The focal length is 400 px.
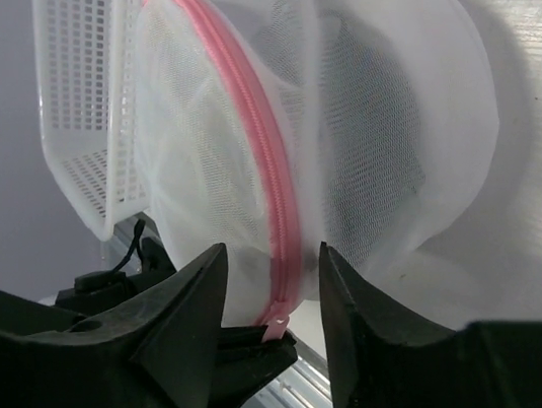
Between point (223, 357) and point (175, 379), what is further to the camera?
point (223, 357)

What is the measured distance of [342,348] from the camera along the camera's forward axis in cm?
7.9

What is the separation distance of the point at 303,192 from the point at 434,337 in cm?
8.1

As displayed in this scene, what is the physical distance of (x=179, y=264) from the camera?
7.54 inches

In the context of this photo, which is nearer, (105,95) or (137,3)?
(137,3)

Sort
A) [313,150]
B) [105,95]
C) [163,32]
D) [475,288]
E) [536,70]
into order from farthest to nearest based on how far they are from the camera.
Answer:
[105,95] > [475,288] > [536,70] > [163,32] > [313,150]

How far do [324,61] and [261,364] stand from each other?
0.121 meters

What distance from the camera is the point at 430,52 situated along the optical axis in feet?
0.583

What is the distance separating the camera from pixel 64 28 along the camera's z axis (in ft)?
1.693

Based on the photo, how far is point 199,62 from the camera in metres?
0.150

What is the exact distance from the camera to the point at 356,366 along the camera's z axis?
0.064m

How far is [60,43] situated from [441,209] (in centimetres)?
53.1

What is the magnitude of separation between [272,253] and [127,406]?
0.084 meters

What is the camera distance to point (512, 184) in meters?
0.211

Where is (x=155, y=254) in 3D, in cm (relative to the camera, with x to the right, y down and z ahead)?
(-16.1, 7.0, 56.1)

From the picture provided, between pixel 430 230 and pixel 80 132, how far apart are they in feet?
1.750

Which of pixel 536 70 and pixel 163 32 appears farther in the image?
pixel 536 70

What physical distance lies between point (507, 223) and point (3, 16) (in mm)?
668

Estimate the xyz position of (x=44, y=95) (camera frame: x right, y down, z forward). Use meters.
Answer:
(-0.304, -0.145, 0.540)

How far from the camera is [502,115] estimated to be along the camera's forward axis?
0.209m

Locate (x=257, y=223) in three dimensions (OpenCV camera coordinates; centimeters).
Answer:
(-0.5, 0.7, 14.3)

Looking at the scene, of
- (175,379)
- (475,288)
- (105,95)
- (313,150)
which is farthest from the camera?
(105,95)

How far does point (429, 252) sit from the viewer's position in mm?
255
